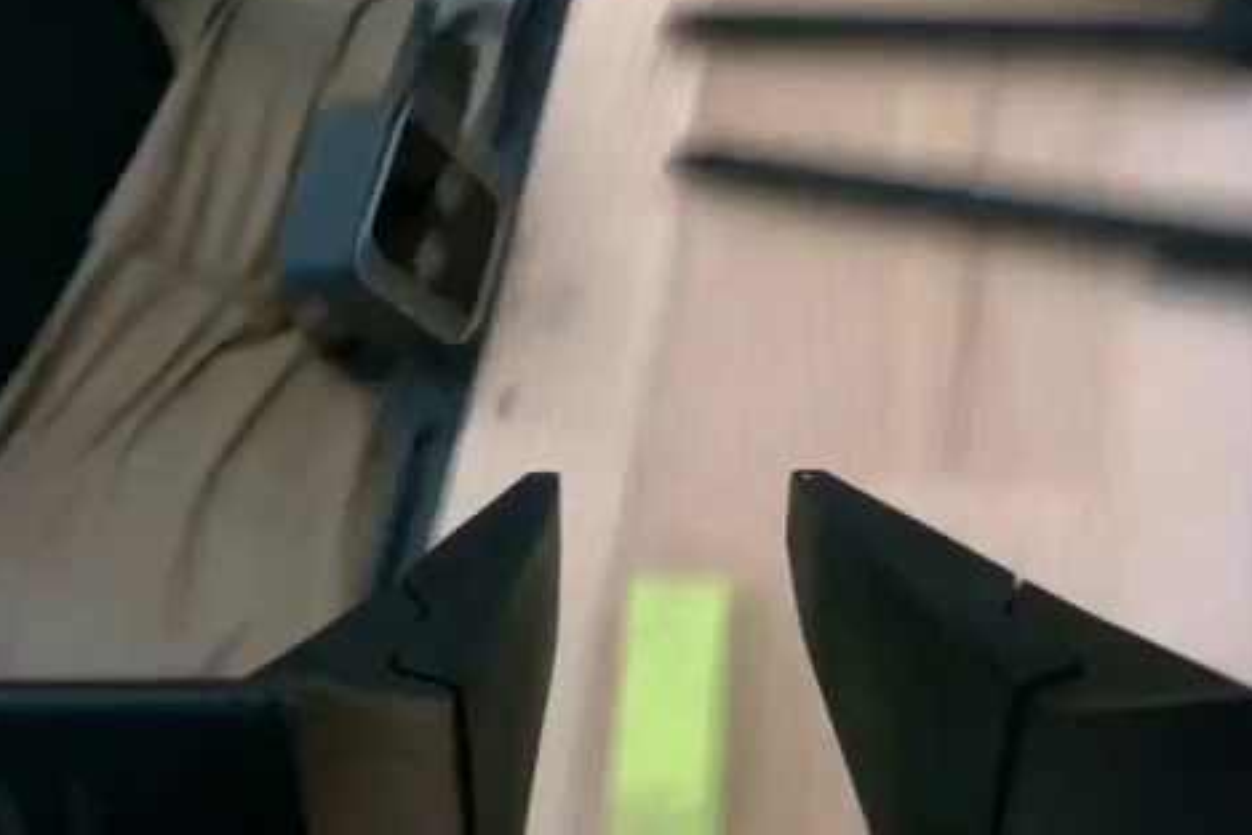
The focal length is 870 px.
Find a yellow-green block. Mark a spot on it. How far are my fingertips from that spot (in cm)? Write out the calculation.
Where the fingertips would meet: pixel (672, 504), depth ≈ 10.9 cm
Yellow-green block: pixel (671, 702), depth ≈ 16.6 cm
Forward = object depth − fingertip depth = 16.6 − 10.9 = 5.7 cm
Right of the fingertips ≈ 0.5 cm
Down from the fingertips ≈ 4.8 cm
Distance = √(forward² + right² + down²) = √(5.7² + 0.5² + 4.8²) = 7.5 cm
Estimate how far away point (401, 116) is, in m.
0.182
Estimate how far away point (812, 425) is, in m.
0.179
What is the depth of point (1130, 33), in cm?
17.9
